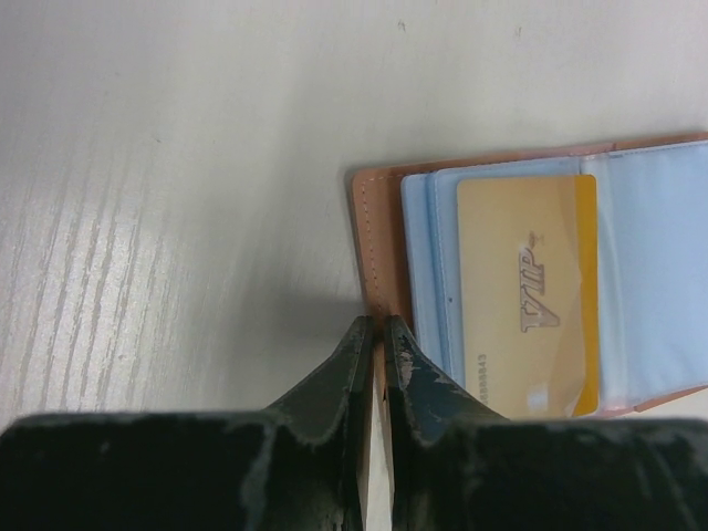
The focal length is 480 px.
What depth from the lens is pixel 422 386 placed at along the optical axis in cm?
8.8

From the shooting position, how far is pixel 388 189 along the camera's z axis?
0.15 metres

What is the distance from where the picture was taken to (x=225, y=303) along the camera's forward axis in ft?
0.46

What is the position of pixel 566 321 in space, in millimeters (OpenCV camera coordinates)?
(74, 19, 161)

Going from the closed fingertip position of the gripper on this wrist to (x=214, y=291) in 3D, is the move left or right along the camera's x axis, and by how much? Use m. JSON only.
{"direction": "left", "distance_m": 0.048}

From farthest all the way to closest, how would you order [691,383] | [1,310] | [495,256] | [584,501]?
[691,383] > [495,256] > [1,310] > [584,501]

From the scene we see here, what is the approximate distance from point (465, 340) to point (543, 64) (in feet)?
0.33

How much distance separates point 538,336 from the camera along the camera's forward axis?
0.519ft

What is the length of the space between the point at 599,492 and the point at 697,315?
18.8 centimetres

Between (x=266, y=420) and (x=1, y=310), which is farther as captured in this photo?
(x=1, y=310)

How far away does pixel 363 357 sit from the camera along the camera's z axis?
4.20 inches

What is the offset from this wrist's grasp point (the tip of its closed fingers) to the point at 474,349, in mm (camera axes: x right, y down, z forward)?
(31, 8, 4)

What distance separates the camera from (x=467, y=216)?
0.15 metres

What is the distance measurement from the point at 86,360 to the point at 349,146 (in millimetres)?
95

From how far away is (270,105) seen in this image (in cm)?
14.1

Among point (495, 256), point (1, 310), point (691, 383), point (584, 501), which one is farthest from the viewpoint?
point (691, 383)

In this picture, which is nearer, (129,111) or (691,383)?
(129,111)

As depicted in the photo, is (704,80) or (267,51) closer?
(267,51)

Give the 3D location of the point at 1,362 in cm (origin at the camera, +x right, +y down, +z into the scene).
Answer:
(-9.0, 2.5, 12.7)

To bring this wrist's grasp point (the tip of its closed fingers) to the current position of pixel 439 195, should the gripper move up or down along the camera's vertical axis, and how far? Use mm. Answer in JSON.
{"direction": "up", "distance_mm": 41}

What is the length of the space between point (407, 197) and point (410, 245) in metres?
0.01

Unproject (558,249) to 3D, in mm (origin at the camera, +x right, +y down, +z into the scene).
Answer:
(70, -5, 158)

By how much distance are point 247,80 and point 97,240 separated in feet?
0.20

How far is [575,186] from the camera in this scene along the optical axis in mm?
159

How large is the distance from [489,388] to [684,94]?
0.14 metres

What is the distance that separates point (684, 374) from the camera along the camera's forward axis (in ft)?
0.58

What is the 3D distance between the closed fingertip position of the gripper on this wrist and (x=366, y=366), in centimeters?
4.7
